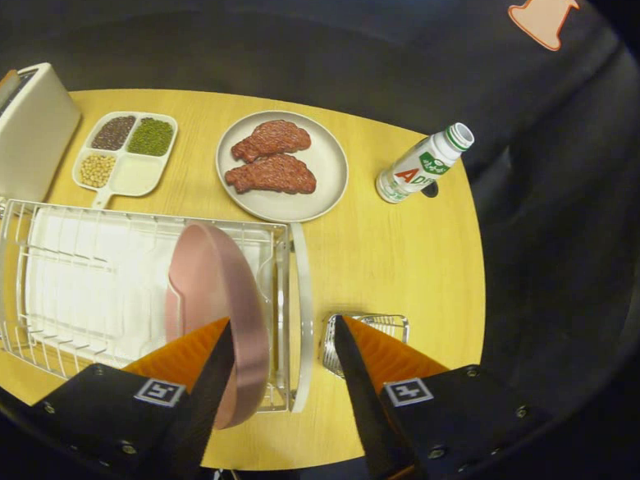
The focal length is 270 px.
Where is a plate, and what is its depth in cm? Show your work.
Pixel: (277, 207)
Opposite edges: (217, 166), (347, 166)
Span in pixels = 347 - 217 = 130 px
Actual span: about 20.1 cm
Depth = focal length * actual span / span in pixels = 270 * 20.1 / 130 = 41.7 cm
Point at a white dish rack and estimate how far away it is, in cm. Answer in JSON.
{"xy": [80, 256], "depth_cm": 28.1}
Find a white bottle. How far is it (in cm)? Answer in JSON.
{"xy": [431, 157], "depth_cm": 31.0}
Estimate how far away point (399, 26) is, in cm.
29.4
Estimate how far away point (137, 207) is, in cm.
33.3
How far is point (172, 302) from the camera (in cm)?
26.9
